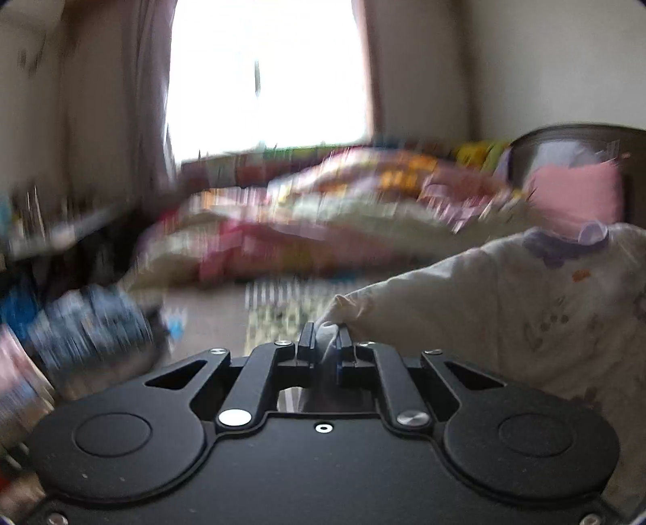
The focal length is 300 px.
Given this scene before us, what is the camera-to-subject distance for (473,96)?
67.26 inches

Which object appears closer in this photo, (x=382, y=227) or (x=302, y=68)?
(x=382, y=227)

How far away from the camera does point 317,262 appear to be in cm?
89.4

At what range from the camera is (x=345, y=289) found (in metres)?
0.805

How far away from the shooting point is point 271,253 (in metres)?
0.905

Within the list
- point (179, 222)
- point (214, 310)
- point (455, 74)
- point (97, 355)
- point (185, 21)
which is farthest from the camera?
point (455, 74)

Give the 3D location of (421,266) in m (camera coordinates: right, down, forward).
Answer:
(0.304, 0.021, 0.912)

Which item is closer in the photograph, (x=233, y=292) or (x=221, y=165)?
(x=233, y=292)

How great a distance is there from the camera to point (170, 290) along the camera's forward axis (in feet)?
2.839

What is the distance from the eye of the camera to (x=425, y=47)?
1580 millimetres

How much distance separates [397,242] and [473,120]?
1554 millimetres

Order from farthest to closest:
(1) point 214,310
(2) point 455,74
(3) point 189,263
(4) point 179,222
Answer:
(2) point 455,74 > (4) point 179,222 > (3) point 189,263 > (1) point 214,310

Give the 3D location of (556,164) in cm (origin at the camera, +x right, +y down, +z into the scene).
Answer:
(113.2, -46.6, 108.2)

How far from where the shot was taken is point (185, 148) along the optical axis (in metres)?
1.656

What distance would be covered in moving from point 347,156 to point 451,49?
1369 millimetres

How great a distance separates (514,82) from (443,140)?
66.4 centimetres

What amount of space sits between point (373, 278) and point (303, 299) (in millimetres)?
219

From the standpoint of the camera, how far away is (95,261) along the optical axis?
1535 millimetres

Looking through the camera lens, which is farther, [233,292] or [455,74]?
[455,74]

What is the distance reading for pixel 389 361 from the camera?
89 millimetres

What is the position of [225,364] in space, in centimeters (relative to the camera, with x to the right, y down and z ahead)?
(-3.1, 3.2, 8.6)

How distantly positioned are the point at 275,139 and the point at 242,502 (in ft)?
6.200

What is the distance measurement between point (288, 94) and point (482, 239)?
145.6 centimetres
